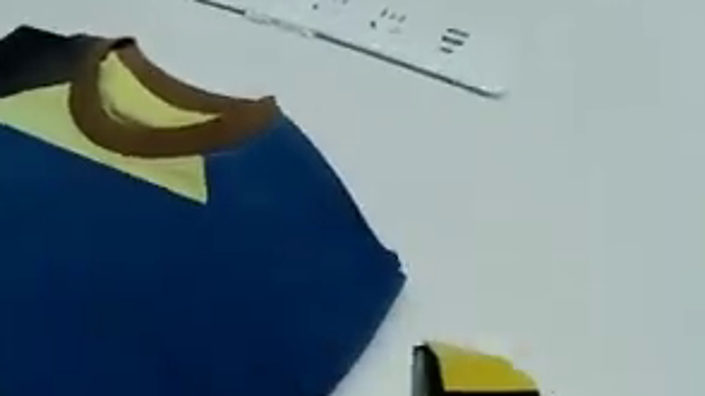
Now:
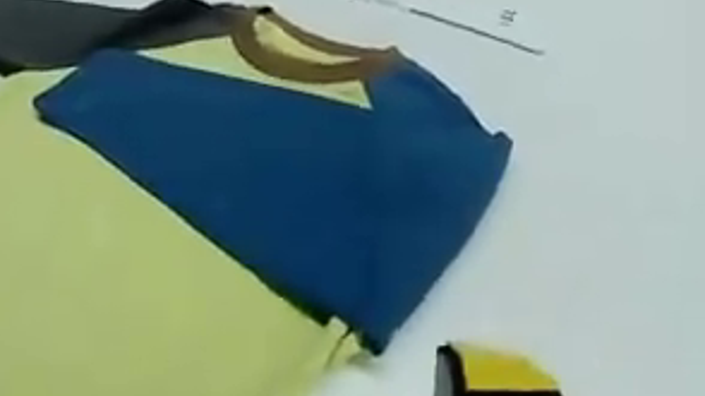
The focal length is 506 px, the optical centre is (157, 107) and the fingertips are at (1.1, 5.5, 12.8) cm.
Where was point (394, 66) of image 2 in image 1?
[262, 128]
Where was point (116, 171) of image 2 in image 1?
out of view
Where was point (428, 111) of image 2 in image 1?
[285, 206]
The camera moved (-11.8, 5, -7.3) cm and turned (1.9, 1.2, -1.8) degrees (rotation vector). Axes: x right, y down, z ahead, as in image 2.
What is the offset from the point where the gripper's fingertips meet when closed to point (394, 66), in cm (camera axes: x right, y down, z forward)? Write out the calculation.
In image 1: (262, 128)
Lens distortion: too large to triangulate
Depth by eye ≈ 32.0 cm
Right of the camera ≈ 16.3 cm
Down from the camera ≈ -2.8 cm
Offset = (right, down, depth) - fingertips = (16.3, -2.8, 32.0) - (1.1, 5.5, 12.8) = (15.2, -8.3, 19.2) cm
Between the fingers? no
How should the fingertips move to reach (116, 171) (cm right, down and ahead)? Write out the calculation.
In image 1: out of view, so can't triangulate
Depth by eye ≈ 30.8 cm
Right of the camera = (x - centre x) * depth / focal length = (116 - 157) * 30.8 / 506 = -2.5 cm
Down from the camera = (y - centre y) * depth / focal length = (171 - 107) * 30.8 / 506 = 3.9 cm
Offset = (right, down, depth) - fingertips = (-2.5, 3.9, 30.8) - (1.1, 5.5, 12.8) = (-3.6, -1.6, 18.0) cm
Between the fingers? no
